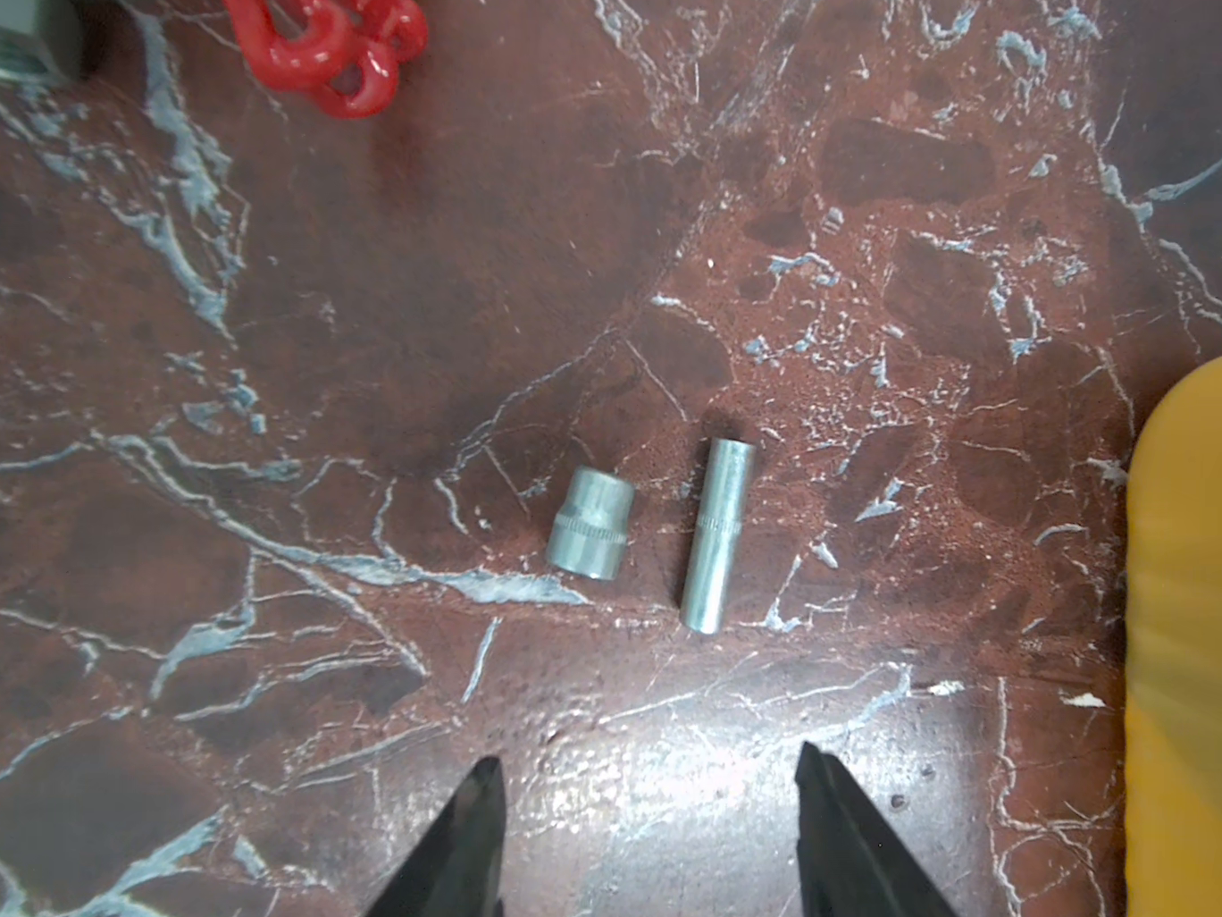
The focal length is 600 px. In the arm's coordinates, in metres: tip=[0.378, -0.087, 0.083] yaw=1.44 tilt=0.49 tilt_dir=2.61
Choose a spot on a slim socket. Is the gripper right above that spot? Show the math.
Slim socket: at (731, 455)
Where the gripper would land: (603, 639)
Offset right in the picture ~ 0.031 m
Offset up in the picture ~ 0.046 m
Picture right, in the arm's axes = (cos(yaw), sin(yaw)) = (cos(1.44), sin(1.44)) = (0.130, 0.991)
Picture up, in the arm's axes = (-sin(yaw), cos(yaw)) = (-0.991, 0.130)
Move = offset right * picture right + offset up * picture up = 0.031 * (0.130, 0.991) + 0.046 * (-0.991, 0.130) = (-0.042, 0.037) m
Target = tip + move = (0.378, -0.087) + (-0.042, 0.037) = (0.336, -0.050) m
Length of the move = sqrt((-0.042)**2 + 0.037**2) = 0.056 m
Lined up (within 0.02 m)? 0.056 >= 0.02, so no
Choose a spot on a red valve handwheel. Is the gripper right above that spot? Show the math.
Red valve handwheel: at (320, 53)
Where the gripper would land: (603, 639)
Offset right in the picture ~ -0.055 m
Offset up in the picture ~ 0.114 m
Picture right, in the arm's axes = (cos(yaw), sin(yaw)) = (cos(1.44), sin(1.44)) = (0.130, 0.991)
Picture up, in the arm's axes = (-sin(yaw), cos(yaw)) = (-0.991, 0.130)
Move = offset right * picture right + offset up * picture up = -0.055 * (0.130, 0.991) + 0.114 * (-0.991, 0.130) = (-0.120, -0.040) m
Target = tip + move = (0.378, -0.087) + (-0.120, -0.040) = (0.258, -0.127) m
Length of the move = sqrt((-0.120)**2 + (-0.040)**2) = 0.126 m
Lined up (within 0.02 m)? 0.126 >= 0.02, so no
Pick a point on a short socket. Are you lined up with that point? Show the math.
Short socket: at (588, 537)
Where the gripper would land: (603, 639)
Offset right in the picture ~ -0.006 m
Offset up in the picture ~ 0.028 m
Picture right, in the arm's axes = (cos(yaw), sin(yaw)) = (cos(1.44), sin(1.44)) = (0.130, 0.991)
Picture up, in the arm's axes = (-sin(yaw), cos(yaw)) = (-0.991, 0.130)
Move = offset right * picture right + offset up * picture up = -0.006 * (0.130, 0.991) + 0.028 * (-0.991, 0.130) = (-0.029, -0.002) m
Target = tip + move = (0.378, -0.087) + (-0.029, -0.002) = (0.349, -0.089) m
Length of the move = sqrt((-0.029)**2 + (-0.002)**2) = 0.029 m
Lined up (within 0.02 m)? 0.029 >= 0.02, so no
